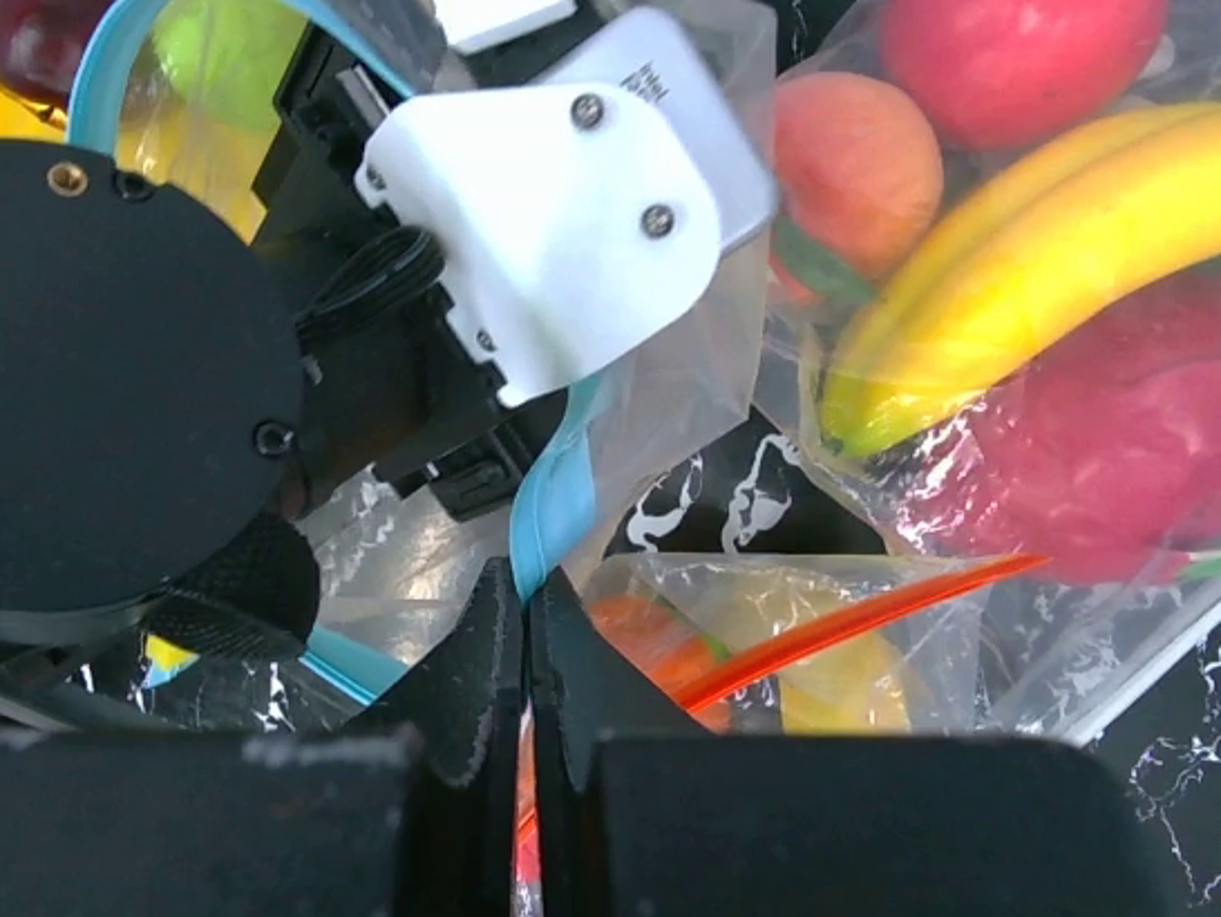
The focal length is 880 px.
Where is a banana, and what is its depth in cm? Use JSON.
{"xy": [1146, 211], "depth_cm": 22.6}
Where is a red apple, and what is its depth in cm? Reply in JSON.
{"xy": [1023, 25], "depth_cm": 25.5}
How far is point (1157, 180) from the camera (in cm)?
22.5
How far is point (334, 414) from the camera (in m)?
0.18
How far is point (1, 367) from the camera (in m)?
0.10
